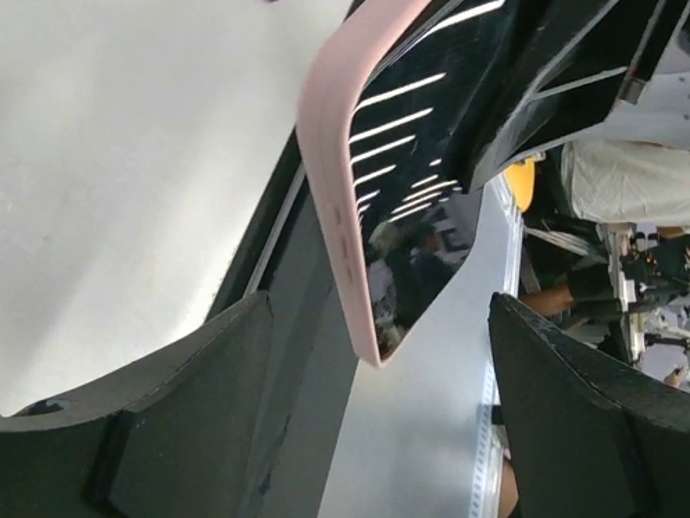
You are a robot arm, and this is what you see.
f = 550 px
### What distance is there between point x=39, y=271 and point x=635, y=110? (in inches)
My estimate is 17.5 in.

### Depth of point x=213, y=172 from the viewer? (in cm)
About 35.2 cm.

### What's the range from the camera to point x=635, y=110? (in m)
Its depth is about 0.439 m.

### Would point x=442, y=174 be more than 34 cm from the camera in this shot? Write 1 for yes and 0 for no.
0

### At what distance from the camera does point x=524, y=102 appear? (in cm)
It's roughly 16.2 cm from the lens.

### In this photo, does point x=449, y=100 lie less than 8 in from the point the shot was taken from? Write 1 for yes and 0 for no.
1

